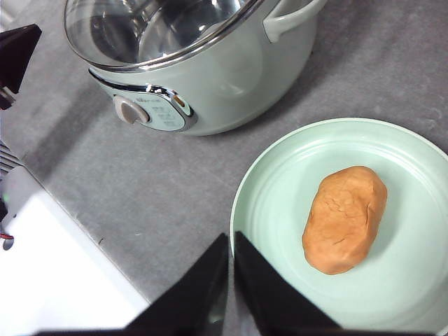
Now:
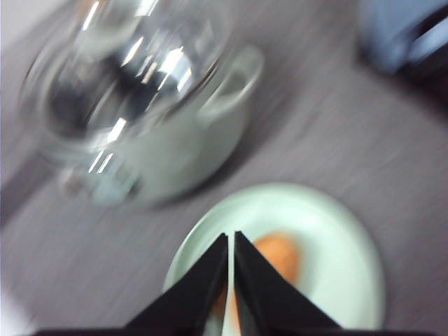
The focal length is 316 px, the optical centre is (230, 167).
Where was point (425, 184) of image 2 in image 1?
out of view
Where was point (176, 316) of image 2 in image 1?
on the gripper
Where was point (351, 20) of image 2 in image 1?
out of view
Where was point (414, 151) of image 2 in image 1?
out of view
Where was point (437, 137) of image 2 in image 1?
out of view
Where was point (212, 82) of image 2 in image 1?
out of view
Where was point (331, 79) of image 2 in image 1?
out of view
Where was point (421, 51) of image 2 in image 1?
out of view
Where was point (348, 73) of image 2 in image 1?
out of view
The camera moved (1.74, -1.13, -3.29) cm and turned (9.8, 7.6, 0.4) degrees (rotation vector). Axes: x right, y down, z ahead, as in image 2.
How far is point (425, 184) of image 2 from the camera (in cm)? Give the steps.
Match in image 1: out of view, so can't triangulate
Depth ≈ 33.5 cm
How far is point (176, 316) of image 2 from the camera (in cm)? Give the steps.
Match in image 1: it moves with the camera, so can't triangulate
Depth ≈ 7.1 cm
